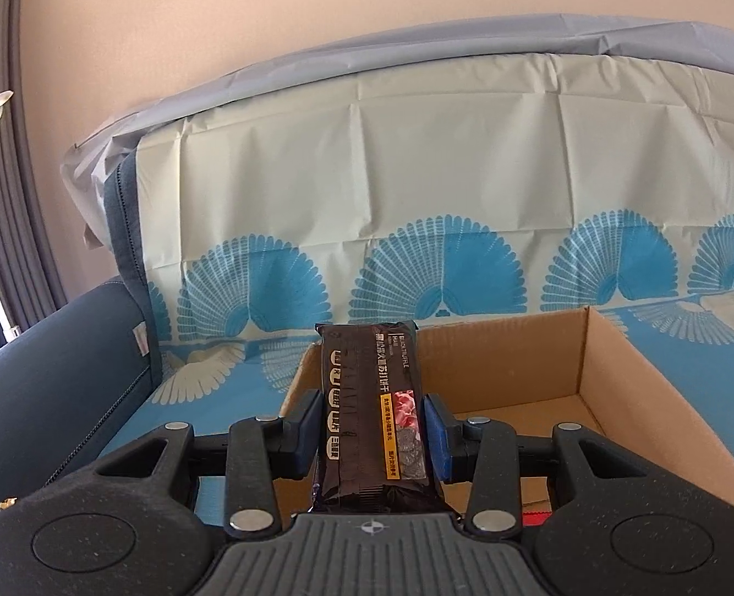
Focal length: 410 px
Along the viewing direction, how far away is pixel 354,244? Tell me briefly. Pixel 354,244 is at a depth of 0.609 m.
What depth does the camera see the open cardboard box near 625,376 at? Use a full sentence. The open cardboard box near 625,376 has a depth from the camera of 0.292 m.
Next: pixel 363,207 or the black snack pack near 370,404, which is closer to the camera? Use a full sentence. When pixel 363,207 and the black snack pack near 370,404 are compared by distance to the camera, the closer is the black snack pack near 370,404.
Kindly provide the distance between the open cardboard box near 625,376 and pixel 641,303. Use a full sentence. distance from the open cardboard box near 625,376 to pixel 641,303 is roughly 0.381 m
If you measured from the camera, would pixel 490,352 or pixel 454,42 be closer? Use a full sentence. In the comparison between pixel 490,352 and pixel 454,42, the closer to the camera is pixel 490,352.
Distance to pixel 237,75 exceeds distance to pixel 599,385 by how much? Tell me briefly. The extra depth of pixel 237,75 over pixel 599,385 is 0.277 m.
How far is pixel 354,244 from the black snack pack near 370,404? Use a full sentence. In the real scene, pixel 354,244 and the black snack pack near 370,404 are separated by 0.492 m, point to point.
